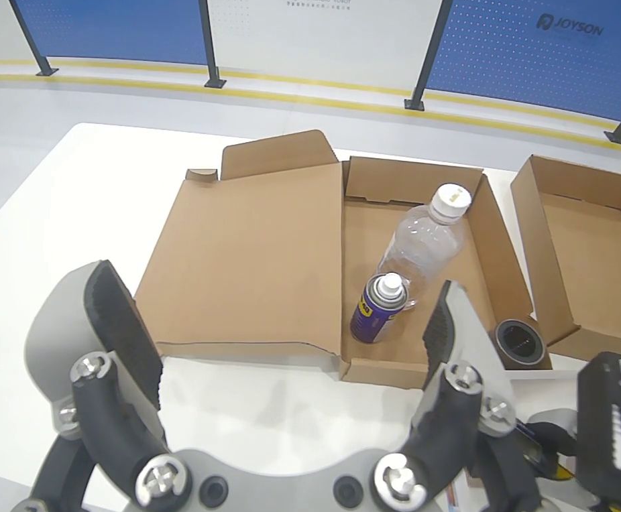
Compute the depth of the spot at (585, 148) in camera coordinates. Use metres. -> About 2.23 meters.
Compute the depth of the spot at (513, 218) in camera coordinates. Use metres. -> About 0.55 meters.
Compute the depth of the spot at (519, 464) in camera coordinates. Use metres. -> About 0.08 meters.
Compute the depth of the spot at (44, 52) in camera coordinates. Use metres. -> About 2.37 meters.
Compute the depth of the spot at (74, 61) in camera coordinates. Use metres. -> About 2.40 meters.
Compute the depth of the spot at (275, 44) in camera coordinates. Use metres. -> About 2.19 meters.
i need the depth for the spot at (102, 96)
Use metres. -> Maybe 2.25 meters.
need distance the spot at (519, 464) to the spot at (102, 96)
Use metres. -> Approximately 2.97 meters.
